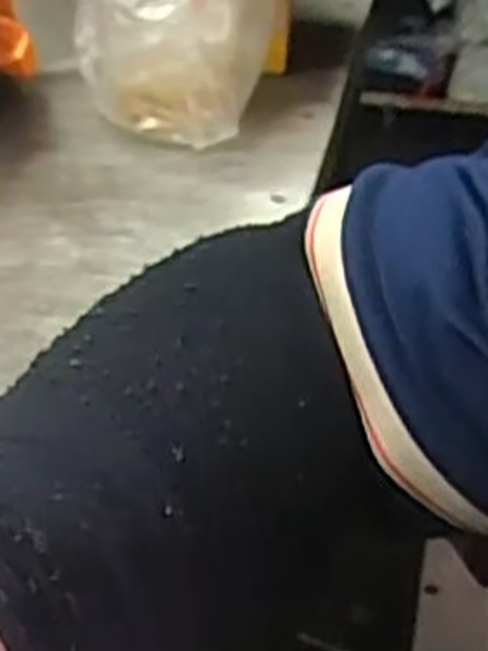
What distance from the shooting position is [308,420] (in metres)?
0.297

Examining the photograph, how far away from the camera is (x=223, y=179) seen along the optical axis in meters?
0.761

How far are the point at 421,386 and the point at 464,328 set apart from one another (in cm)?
2.0

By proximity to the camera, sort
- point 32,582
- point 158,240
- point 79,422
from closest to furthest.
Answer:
1. point 32,582
2. point 79,422
3. point 158,240

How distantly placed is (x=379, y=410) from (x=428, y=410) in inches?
0.52

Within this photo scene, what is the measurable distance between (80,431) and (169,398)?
0.028 meters

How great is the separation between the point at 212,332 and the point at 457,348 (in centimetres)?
6.1

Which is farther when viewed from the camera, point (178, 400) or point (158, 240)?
point (158, 240)

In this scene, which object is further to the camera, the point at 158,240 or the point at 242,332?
the point at 158,240

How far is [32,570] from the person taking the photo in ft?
0.678

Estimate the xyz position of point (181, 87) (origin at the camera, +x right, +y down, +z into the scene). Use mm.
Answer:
(-44, -163, 819)

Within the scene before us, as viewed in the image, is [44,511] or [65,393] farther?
[65,393]

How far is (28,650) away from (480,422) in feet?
0.457

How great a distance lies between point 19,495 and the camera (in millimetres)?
222

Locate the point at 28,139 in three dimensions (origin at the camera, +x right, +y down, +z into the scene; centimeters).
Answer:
(-14.6, -12.6, 79.5)

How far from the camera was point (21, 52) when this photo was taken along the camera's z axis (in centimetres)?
77.1

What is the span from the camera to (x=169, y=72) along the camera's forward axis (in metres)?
0.805

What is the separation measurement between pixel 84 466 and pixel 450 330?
10.4cm

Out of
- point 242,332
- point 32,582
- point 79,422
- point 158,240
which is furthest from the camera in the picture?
point 158,240

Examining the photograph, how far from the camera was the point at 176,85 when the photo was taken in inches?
31.94

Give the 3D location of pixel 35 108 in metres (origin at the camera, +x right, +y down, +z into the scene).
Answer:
(-0.147, -0.153, 0.828)

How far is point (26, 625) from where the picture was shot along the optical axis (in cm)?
19.8

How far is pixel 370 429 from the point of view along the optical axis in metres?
0.313
